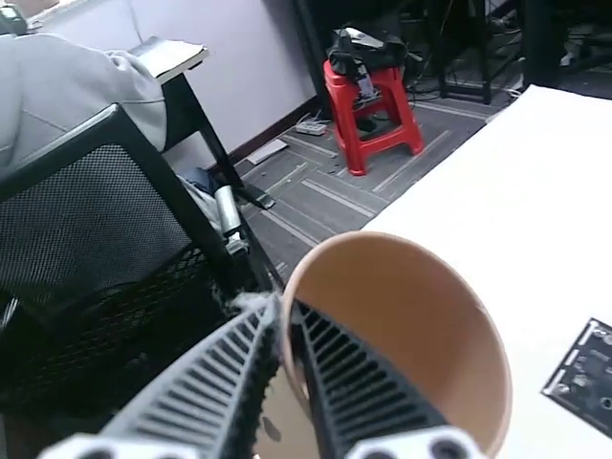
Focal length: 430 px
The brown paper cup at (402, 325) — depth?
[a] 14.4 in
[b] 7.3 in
b
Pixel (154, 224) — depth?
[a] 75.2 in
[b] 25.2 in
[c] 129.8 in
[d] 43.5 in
b
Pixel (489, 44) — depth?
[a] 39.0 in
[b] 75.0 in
b
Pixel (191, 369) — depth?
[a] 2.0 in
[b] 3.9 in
b
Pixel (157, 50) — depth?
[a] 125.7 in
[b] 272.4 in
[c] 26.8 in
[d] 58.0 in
d
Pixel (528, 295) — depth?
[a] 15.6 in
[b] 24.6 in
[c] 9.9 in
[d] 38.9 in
a
